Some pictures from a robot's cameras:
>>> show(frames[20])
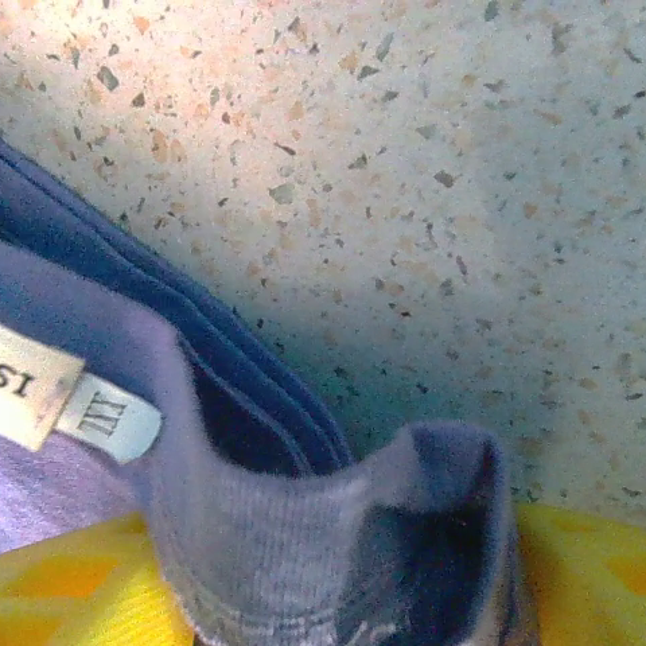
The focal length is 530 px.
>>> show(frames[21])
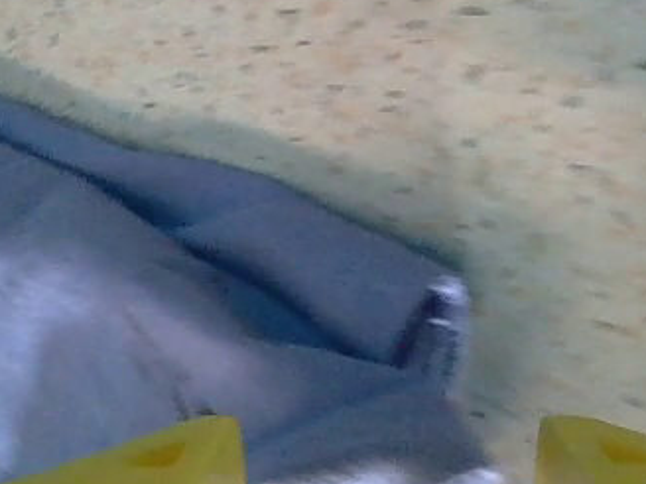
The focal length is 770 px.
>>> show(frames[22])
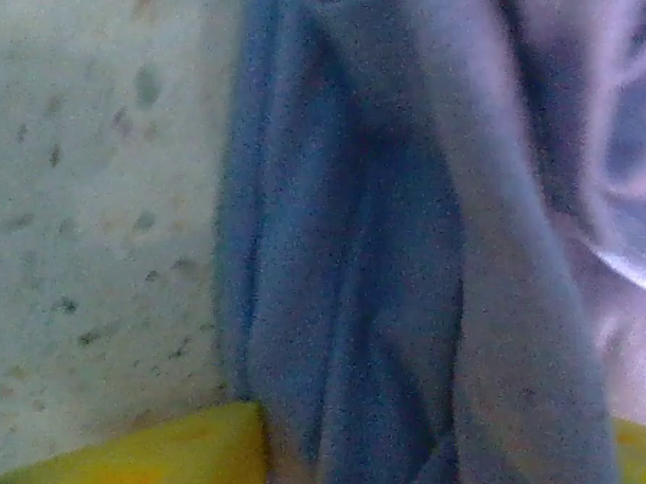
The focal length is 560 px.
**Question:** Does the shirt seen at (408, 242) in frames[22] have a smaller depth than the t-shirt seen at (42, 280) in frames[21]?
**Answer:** Yes.

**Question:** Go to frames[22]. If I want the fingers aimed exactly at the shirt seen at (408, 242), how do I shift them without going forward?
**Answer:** Right: 0.1 centimeters, up: 2.8 centimeters.

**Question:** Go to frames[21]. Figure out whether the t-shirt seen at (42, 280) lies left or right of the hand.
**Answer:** Left.

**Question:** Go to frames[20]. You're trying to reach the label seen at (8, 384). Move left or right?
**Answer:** Left.

